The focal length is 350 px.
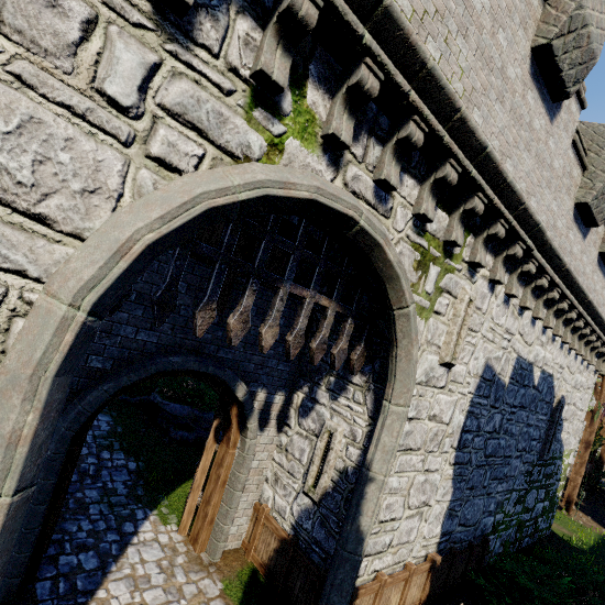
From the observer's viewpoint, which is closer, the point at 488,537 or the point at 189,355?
the point at 189,355

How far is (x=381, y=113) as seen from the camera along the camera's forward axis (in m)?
4.70

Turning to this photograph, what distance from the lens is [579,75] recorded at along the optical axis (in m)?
6.31

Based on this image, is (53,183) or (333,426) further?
(333,426)

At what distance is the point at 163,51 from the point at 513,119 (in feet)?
17.9

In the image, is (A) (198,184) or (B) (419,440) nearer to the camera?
(A) (198,184)

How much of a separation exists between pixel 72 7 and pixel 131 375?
14.4 ft

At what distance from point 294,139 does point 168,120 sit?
1361 mm

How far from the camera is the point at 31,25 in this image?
2487 millimetres

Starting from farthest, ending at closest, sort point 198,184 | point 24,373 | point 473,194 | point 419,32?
point 473,194 > point 419,32 > point 198,184 > point 24,373

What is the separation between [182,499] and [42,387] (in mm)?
7450

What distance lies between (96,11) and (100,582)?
7.56 meters

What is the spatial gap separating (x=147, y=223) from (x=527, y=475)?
1358 cm

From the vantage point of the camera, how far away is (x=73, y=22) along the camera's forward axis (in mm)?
2627

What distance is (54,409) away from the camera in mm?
2725

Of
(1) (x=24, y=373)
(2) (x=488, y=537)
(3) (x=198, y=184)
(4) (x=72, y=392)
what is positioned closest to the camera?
(1) (x=24, y=373)

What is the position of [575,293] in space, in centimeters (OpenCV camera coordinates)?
(754, -23, 984)

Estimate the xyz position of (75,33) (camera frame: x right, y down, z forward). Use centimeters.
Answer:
(-166, -195, 264)

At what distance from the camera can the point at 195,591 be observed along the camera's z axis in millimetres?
5966

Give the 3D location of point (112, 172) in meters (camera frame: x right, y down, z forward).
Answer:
(-1.54, -1.05, 2.90)

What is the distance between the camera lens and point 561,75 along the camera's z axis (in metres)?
6.14

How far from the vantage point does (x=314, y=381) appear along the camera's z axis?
7459mm

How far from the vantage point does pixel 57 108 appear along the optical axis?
263 centimetres
